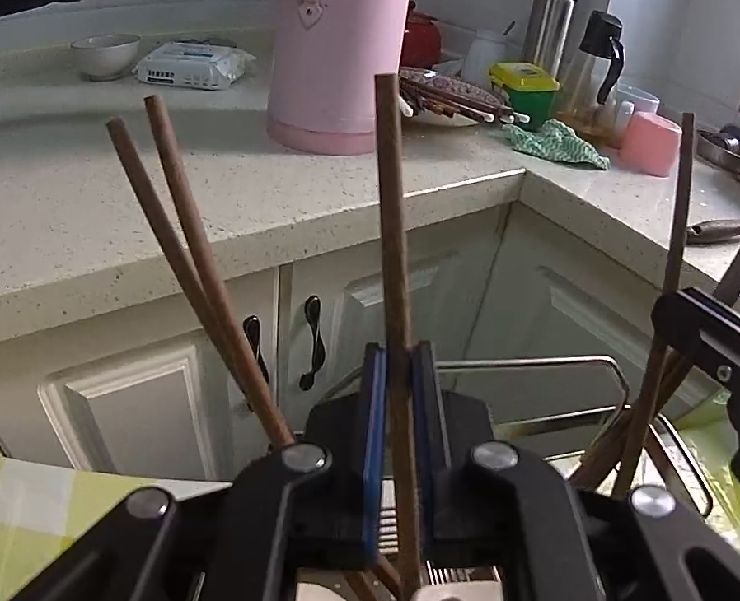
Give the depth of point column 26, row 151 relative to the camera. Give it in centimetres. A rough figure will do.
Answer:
About 42 centimetres from the camera.
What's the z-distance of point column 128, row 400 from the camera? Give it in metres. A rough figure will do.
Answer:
0.42 metres from the camera.
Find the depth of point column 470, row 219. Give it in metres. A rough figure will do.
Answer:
About 0.56 metres from the camera.
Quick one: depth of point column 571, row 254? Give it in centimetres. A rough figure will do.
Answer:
Around 54 centimetres.
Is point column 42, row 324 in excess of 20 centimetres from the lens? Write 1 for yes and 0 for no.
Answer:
1
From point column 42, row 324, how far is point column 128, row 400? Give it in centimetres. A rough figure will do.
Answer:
Around 14 centimetres.
